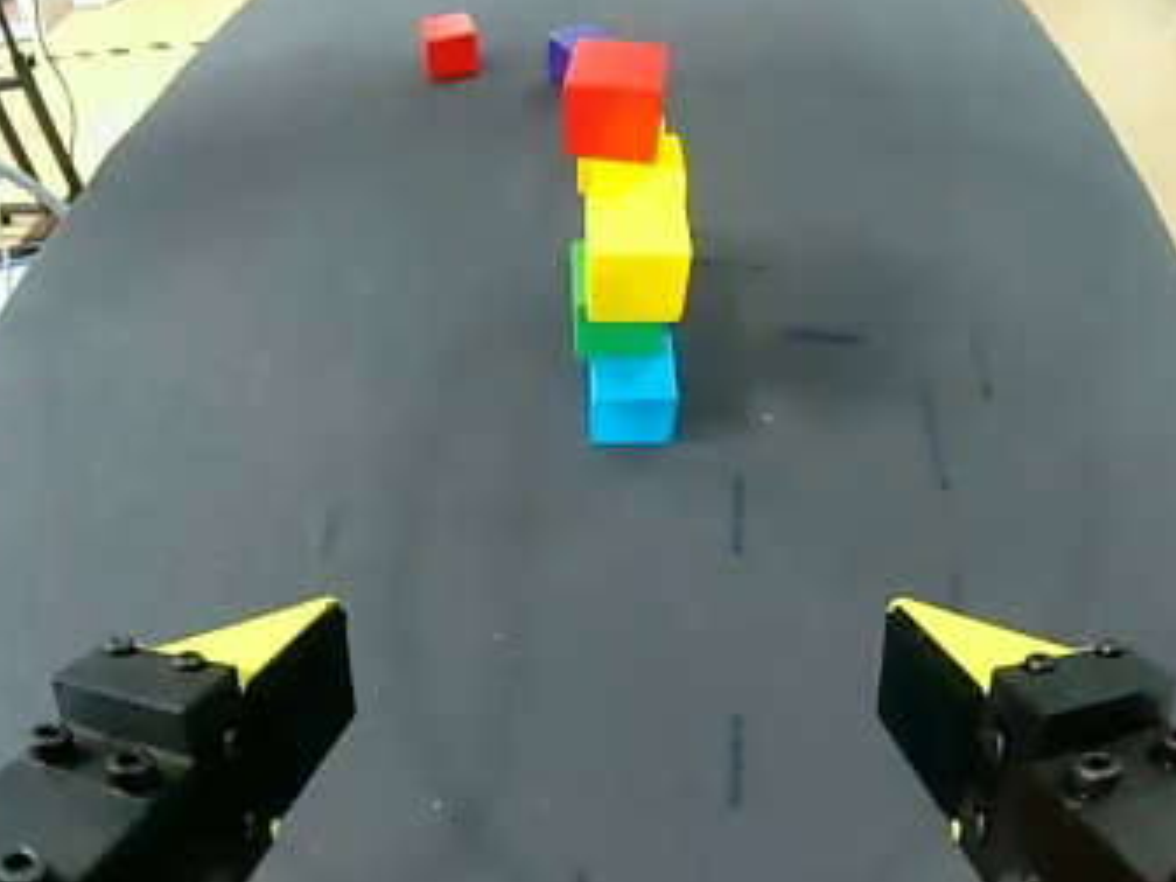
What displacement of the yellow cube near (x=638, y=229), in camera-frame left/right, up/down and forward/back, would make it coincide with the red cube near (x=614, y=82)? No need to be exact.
1 cm to the left, 5 cm up, 0 cm back
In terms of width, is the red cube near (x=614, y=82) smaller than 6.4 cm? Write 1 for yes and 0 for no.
1
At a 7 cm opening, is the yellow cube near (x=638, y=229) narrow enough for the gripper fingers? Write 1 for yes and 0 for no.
1
